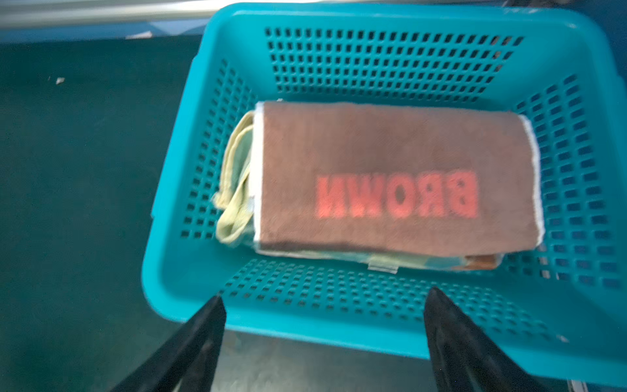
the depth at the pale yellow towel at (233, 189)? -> Around 21.3 cm
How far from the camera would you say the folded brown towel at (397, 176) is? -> Around 20.7 cm
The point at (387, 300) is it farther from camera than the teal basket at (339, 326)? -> Yep
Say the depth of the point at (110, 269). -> Around 26.0 cm
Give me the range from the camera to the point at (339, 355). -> Around 22.9 cm
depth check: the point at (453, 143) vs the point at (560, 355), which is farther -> The point at (453, 143)
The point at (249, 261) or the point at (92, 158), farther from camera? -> The point at (92, 158)
